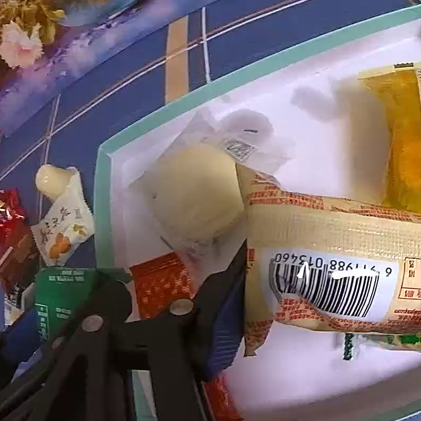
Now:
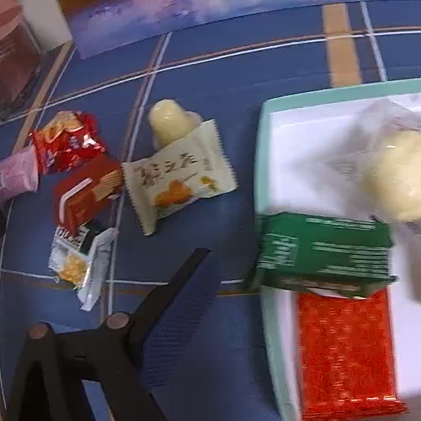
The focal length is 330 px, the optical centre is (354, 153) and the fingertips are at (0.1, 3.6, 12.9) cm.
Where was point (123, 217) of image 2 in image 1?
[39, 271]
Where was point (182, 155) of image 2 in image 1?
[61, 210]
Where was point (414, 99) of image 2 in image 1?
[227, 99]
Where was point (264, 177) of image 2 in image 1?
[101, 219]
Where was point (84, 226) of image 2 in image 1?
[16, 286]
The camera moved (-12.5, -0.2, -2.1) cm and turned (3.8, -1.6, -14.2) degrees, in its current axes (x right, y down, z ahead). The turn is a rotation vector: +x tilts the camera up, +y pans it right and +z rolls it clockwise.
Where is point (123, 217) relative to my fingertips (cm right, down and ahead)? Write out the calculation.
Match in image 1: (39, 271)
Lens distortion: too large to triangulate
Depth by eye ≈ 21.7 cm
Right of the camera ≈ -18.8 cm
Down from the camera ≈ 5.2 cm
From the fingertips = (right, down, depth) - fingertips = (-18.8, 5.2, 21.7) - (0.1, 3.6, 12.9) = (-18.9, 1.6, 8.8) cm
Between the fingers? no
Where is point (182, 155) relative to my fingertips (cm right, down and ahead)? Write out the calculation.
Match in image 1: (61, 210)
Lens distortion: too large to triangulate
Depth by eye ≈ 22.6 cm
Right of the camera ≈ -13.0 cm
Down from the camera ≈ 0.2 cm
From the fingertips = (right, down, depth) - fingertips = (-13.0, 0.2, 22.6) - (0.1, 3.6, 12.9) = (-13.1, -3.4, 9.7) cm
Between the fingers? no
